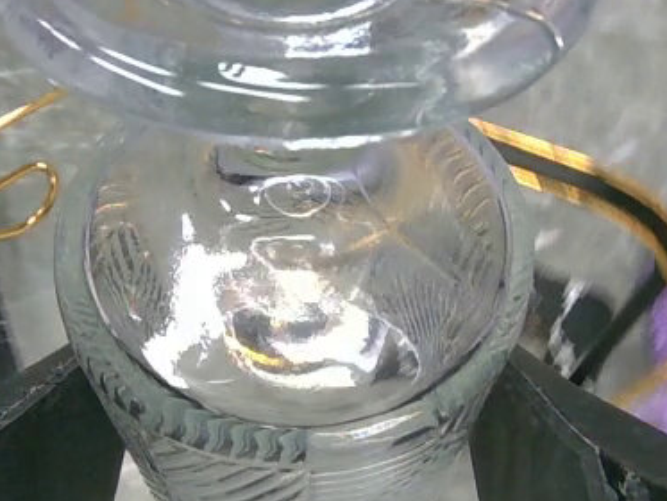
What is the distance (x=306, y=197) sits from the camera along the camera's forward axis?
103 millimetres

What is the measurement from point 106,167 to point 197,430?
0.040 meters

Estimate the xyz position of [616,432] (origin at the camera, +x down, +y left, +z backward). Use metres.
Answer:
(0.022, -0.035, -0.086)

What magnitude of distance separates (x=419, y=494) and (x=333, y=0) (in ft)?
0.261

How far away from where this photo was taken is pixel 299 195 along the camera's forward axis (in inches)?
4.05

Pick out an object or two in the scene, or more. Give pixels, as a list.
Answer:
- wine glass (285, 340)

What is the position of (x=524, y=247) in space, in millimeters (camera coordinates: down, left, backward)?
(0, -27, -102)

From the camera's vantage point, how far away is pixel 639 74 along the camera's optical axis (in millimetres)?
627

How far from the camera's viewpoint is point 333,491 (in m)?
0.102

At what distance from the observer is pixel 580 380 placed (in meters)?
0.493

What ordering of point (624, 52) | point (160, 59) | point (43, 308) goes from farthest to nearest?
point (624, 52), point (43, 308), point (160, 59)

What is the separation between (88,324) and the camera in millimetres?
95

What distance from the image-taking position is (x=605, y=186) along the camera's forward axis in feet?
0.939

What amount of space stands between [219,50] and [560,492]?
6.2 centimetres

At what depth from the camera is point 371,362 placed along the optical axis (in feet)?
0.331

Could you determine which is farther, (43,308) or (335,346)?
(43,308)

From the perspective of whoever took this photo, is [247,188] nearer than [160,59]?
No

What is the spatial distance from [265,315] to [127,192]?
0.027m
